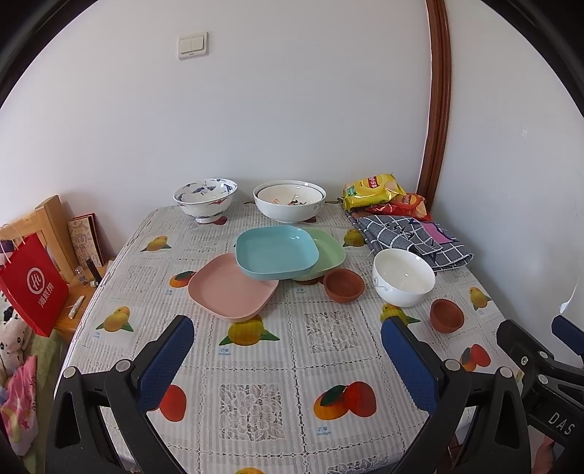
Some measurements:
<question>What depth would a depth sensor at the camera report for pixel (321, 193)?</question>
<answer>Approximately 60.8 cm</answer>
<question>What depth would a depth sensor at the camera report for pixel (425, 311)?</question>
<answer>Approximately 35.1 cm</answer>
<question>What depth would a depth sensor at the camera report for pixel (207, 366)?</question>
<answer>Approximately 26.7 cm</answer>
<question>What depth would a depth sensor at the camera report for pixel (429, 304)?</question>
<answer>Approximately 36.3 cm</answer>
<question>What depth would a depth sensor at the camera report for pixel (263, 143)?</question>
<answer>Approximately 61.6 cm</answer>
<question>What depth would a depth sensor at the camera report for pixel (463, 133)?</question>
<answer>Approximately 48.8 cm</answer>
<question>Estimate, in the real 3D scene, the distance from pixel (321, 193) to pixel (263, 143).</question>
<answer>Approximately 23.2 cm</answer>
